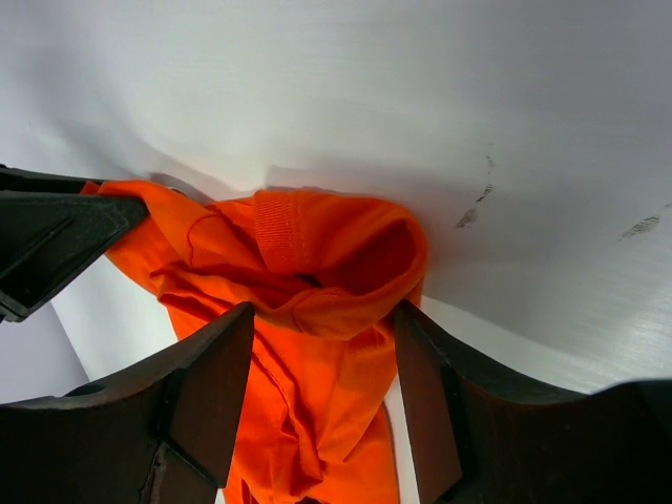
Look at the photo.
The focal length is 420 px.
**Question:** how far ahead along the gripper direction is the orange cloth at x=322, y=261
[millimeters]
**Answer:** approximately 17 millimetres

